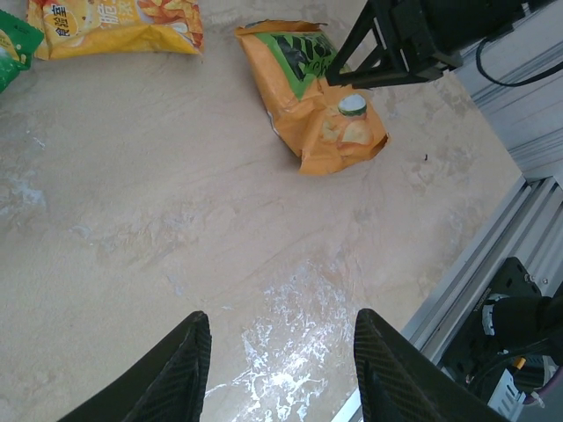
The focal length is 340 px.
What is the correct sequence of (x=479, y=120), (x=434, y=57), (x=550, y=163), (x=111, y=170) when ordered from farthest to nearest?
(x=550, y=163), (x=479, y=120), (x=111, y=170), (x=434, y=57)

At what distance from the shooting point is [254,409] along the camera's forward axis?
0.283m

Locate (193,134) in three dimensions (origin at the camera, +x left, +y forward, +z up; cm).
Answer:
(8.0, 32.5, 7.1)

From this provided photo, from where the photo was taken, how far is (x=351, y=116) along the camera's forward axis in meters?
0.374

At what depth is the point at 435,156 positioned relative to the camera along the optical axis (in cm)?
46.3

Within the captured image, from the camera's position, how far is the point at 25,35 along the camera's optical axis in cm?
25.9

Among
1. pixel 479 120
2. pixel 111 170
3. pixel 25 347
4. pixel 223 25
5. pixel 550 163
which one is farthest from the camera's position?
pixel 550 163

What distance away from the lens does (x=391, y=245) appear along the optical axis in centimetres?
38.9

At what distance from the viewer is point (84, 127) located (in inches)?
11.24

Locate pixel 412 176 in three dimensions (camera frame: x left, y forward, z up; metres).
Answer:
(-0.170, 0.433, 0.041)

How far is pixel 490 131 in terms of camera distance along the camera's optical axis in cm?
53.5

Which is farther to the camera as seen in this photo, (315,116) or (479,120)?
(479,120)

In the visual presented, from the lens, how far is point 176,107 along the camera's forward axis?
1.064 ft

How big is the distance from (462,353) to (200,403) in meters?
0.386

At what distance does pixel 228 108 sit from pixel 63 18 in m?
0.155

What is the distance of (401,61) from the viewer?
271 mm

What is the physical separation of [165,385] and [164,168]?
0.855ft

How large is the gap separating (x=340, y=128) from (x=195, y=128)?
15.1cm

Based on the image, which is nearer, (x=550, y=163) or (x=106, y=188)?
(x=106, y=188)

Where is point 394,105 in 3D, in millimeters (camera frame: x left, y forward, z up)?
(-155, 454, 137)

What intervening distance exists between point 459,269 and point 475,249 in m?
0.046

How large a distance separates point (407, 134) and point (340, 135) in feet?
0.444

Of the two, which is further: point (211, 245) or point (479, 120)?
point (479, 120)
